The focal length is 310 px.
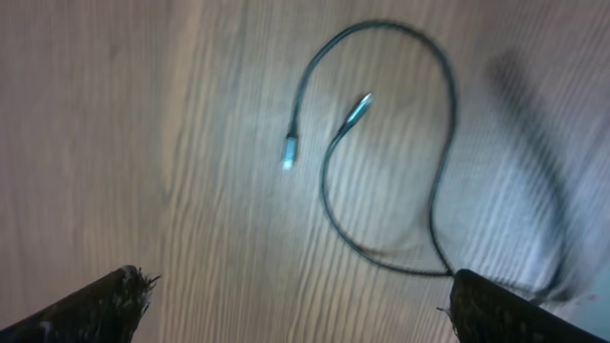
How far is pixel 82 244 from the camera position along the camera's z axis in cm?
37.8

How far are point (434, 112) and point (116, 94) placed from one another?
1.021 feet

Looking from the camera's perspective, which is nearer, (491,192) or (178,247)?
(491,192)

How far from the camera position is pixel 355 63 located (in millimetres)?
269

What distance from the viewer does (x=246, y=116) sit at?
299mm

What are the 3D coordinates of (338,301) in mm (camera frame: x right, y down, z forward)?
(40, 143, 335)

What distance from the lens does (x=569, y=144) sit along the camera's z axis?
0.840 feet

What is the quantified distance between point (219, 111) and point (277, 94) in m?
0.061

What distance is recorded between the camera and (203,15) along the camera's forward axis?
28.0cm

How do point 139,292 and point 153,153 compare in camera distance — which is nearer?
point 139,292

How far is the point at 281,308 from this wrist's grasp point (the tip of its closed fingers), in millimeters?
285

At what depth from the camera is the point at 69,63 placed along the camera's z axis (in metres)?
0.317

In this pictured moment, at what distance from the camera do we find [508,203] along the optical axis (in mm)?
278

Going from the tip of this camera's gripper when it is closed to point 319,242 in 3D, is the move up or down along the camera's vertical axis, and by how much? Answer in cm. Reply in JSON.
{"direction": "down", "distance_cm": 4.0}

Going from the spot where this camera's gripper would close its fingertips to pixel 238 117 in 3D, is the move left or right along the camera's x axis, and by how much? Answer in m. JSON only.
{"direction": "left", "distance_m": 0.062}

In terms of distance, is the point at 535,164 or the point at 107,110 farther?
the point at 107,110

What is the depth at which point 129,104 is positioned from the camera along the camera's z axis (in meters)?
0.317

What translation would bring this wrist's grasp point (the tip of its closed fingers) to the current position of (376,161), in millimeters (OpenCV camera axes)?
(70, -43, 193)

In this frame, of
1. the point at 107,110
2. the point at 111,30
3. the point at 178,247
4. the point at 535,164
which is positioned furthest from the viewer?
the point at 178,247

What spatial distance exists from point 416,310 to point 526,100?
225 mm

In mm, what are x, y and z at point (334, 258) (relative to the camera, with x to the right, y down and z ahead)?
(33, 93, 322)

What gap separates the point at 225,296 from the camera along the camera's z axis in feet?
1.182

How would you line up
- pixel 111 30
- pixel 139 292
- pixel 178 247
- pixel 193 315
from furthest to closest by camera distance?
pixel 193 315 → pixel 178 247 → pixel 111 30 → pixel 139 292

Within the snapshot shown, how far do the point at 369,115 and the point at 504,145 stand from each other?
11.9 cm

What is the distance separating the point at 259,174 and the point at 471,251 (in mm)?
218

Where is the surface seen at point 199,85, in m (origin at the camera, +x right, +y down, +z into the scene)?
(-0.099, -0.082, 0.299)

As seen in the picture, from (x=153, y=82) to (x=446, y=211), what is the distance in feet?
1.017
